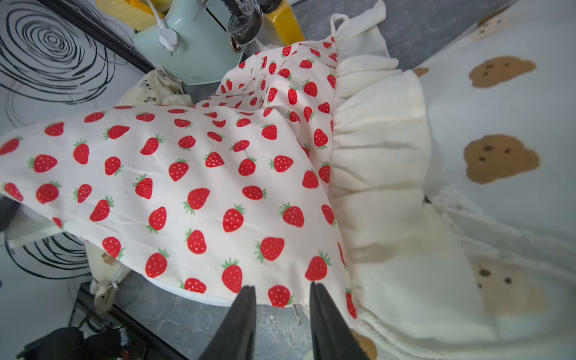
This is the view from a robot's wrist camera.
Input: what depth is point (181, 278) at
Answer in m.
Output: 0.164
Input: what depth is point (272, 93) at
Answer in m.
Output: 0.252
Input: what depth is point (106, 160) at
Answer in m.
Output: 0.181
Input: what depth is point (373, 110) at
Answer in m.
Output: 0.216
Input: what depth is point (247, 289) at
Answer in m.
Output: 0.087
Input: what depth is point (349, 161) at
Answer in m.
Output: 0.218
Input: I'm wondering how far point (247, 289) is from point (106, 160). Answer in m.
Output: 0.180
